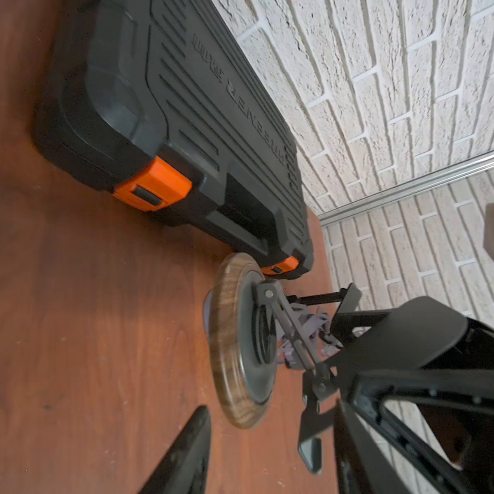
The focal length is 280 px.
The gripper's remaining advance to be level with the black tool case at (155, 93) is 16.4 centimetres.
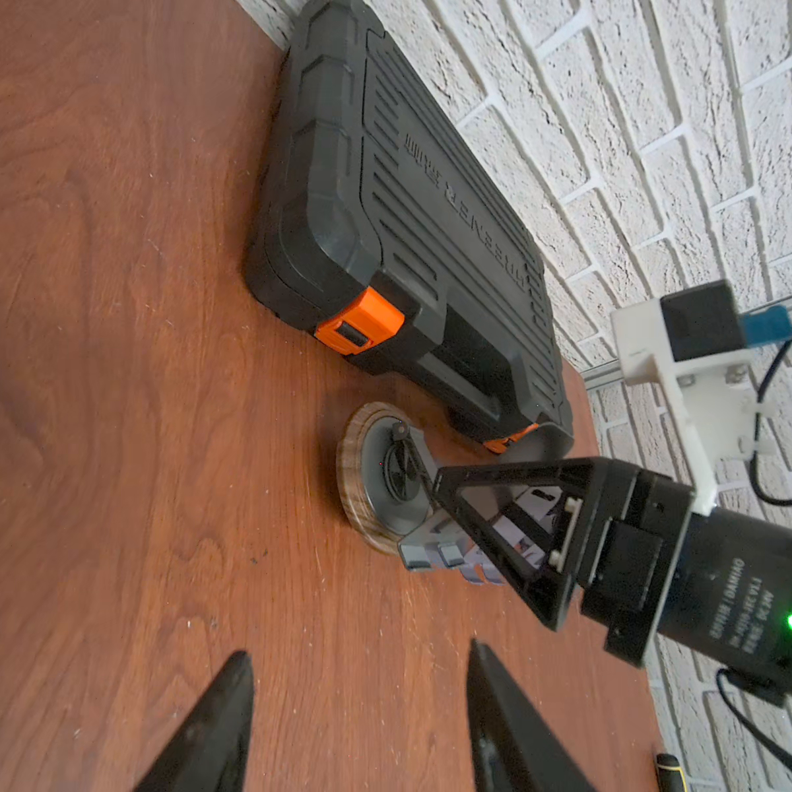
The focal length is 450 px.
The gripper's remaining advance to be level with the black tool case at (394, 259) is 22.8 centimetres.
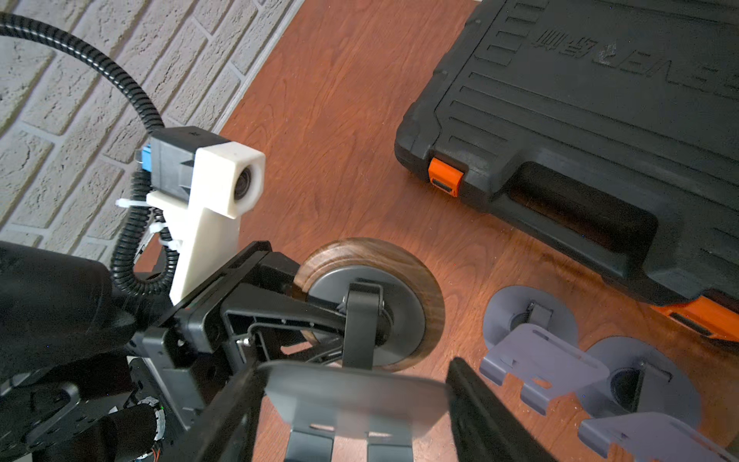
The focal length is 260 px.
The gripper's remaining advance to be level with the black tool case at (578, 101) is 19.1 centimetres.
